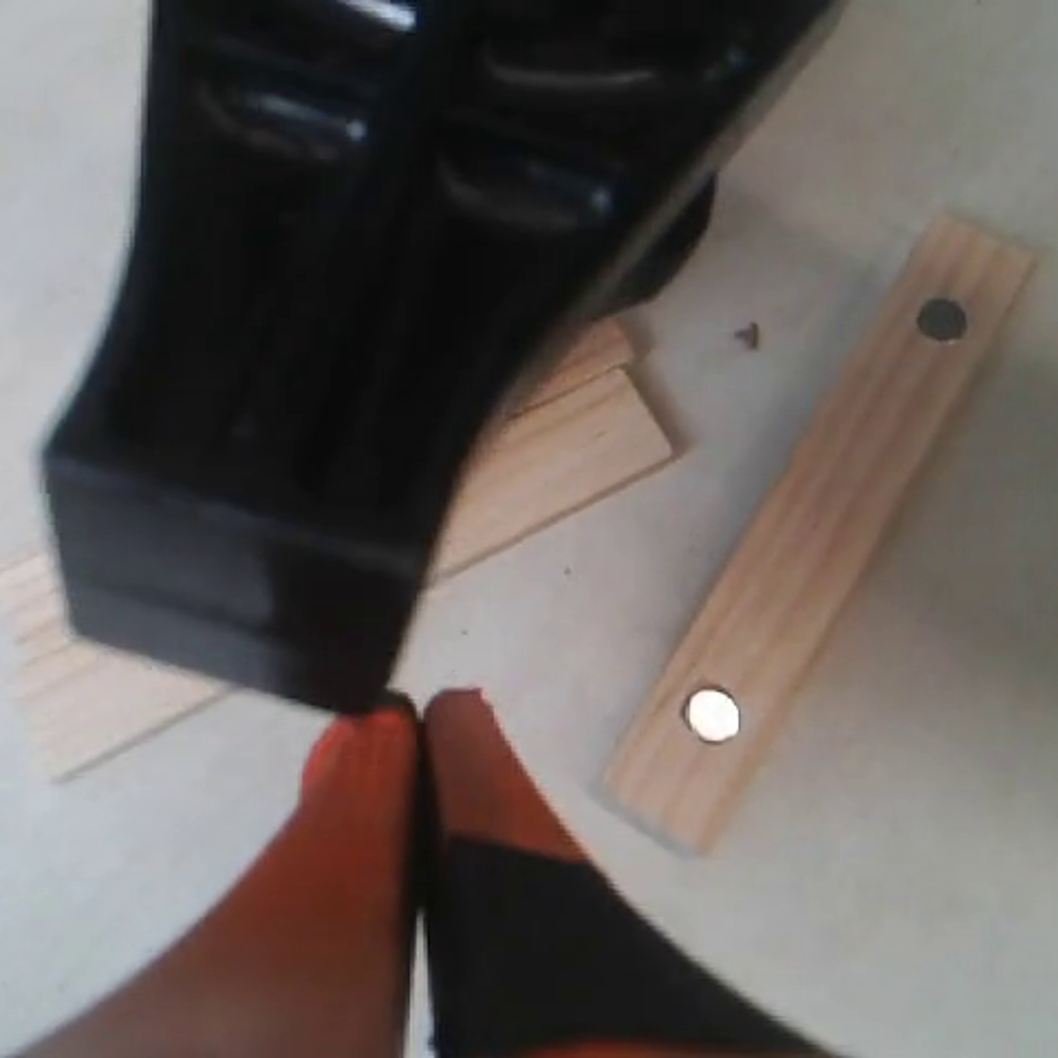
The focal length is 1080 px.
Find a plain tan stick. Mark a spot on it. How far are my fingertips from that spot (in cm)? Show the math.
Where the fingertips would meet: pixel (428, 769), depth ≈ 12.0 cm
Plain tan stick: pixel (801, 560), depth ≈ 16.7 cm
Forward = object depth − fingertip depth = 16.7 − 12.0 = 4.7 cm
Right of the fingertips ≈ 5.8 cm
Down from the fingertips ≈ -1.9 cm
Total distance = √(forward² + right² + down²) = √(4.7² + 5.8² + (-1.9)²) = 7.7 cm
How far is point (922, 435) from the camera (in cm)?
17.2
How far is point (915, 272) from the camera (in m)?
0.182
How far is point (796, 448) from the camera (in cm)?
17.4
